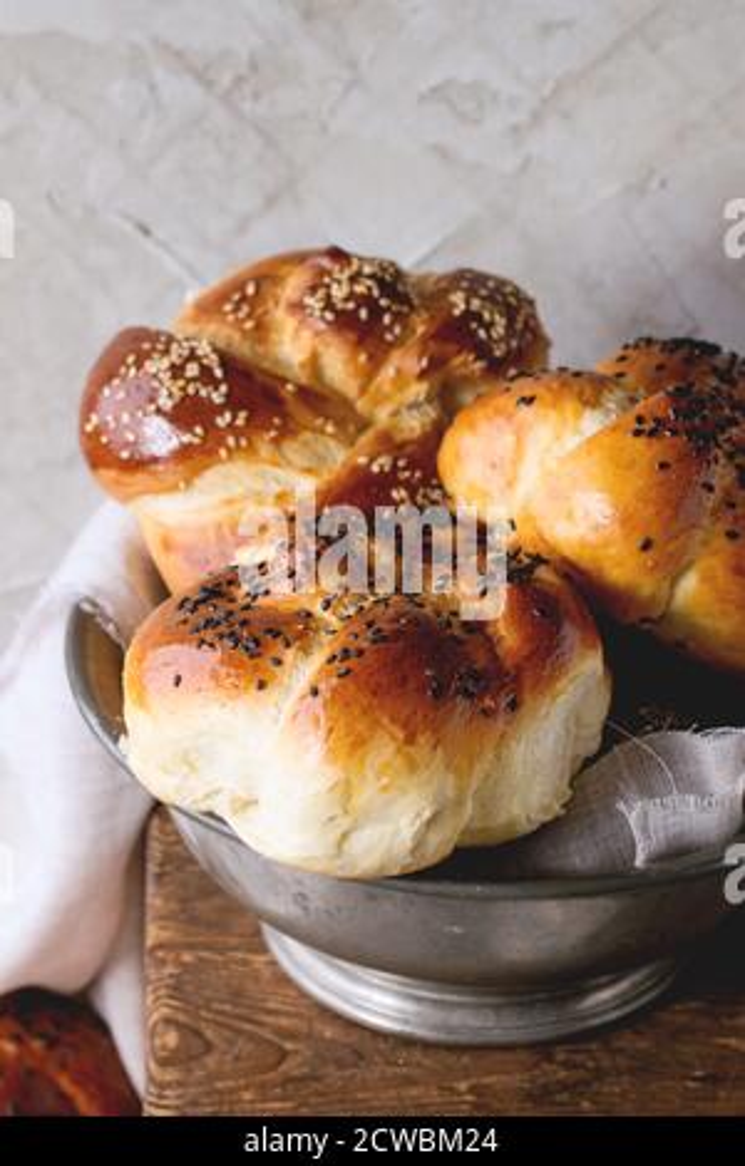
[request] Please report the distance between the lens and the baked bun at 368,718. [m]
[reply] Roughly 0.541 m
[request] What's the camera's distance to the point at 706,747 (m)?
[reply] Roughly 0.587 m
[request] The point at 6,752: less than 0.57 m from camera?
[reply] No
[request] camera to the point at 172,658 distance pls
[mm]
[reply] Roughly 565 mm
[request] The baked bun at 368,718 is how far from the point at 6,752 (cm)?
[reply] Roughly 21.1 cm
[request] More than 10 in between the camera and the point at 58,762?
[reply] Yes
